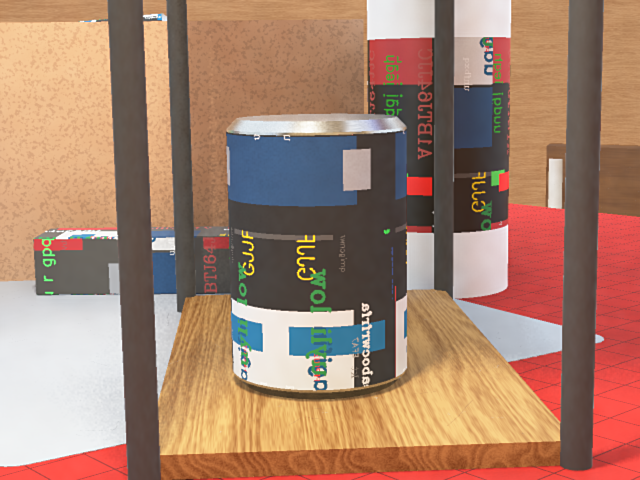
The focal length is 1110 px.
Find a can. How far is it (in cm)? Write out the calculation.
Position in the image: (318, 253)
Edges: (230, 256), (406, 256)
Size in the image = 406 − 230 = 176 px
True size ≈ 7.2 cm
Distance from the camera = focal length × true size ÷ size in the image = 1110 × 7.2 ÷ 176 = 45.4 cm
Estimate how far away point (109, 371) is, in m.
0.52
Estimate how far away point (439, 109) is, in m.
0.64
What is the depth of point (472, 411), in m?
0.42
